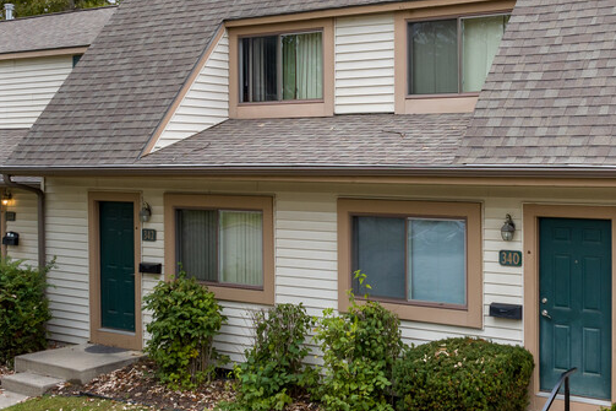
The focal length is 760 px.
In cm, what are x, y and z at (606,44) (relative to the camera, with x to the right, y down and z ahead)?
(332, -179, 805)

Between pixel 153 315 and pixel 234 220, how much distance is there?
1819 millimetres

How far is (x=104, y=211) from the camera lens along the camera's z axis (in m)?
12.3

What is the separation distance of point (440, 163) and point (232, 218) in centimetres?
368

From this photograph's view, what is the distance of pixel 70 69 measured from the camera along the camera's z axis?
634 inches

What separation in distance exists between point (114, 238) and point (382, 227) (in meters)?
4.83

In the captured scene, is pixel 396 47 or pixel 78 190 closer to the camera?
pixel 396 47

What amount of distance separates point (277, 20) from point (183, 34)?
1757mm

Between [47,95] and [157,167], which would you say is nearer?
[157,167]

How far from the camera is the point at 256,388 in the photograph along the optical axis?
9413mm

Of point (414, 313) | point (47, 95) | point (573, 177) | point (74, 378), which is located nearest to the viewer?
point (573, 177)

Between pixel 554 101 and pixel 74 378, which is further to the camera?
pixel 74 378

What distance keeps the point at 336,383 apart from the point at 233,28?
6049 millimetres

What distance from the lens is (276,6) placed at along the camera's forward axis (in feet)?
37.8

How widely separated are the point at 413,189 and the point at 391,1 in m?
2.86

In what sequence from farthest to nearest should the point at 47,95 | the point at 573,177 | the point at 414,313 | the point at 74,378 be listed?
the point at 47,95
the point at 74,378
the point at 414,313
the point at 573,177

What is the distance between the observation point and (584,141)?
7382mm

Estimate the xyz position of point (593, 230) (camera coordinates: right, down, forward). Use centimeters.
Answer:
(303, 26, 775)

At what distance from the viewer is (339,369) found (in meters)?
8.62

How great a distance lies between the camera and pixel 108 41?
13.3m

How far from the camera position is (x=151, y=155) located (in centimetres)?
1093

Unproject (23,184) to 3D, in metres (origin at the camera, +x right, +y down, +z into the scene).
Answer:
(-4.51, -0.34, 12.84)

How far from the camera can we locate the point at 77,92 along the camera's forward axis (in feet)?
41.9
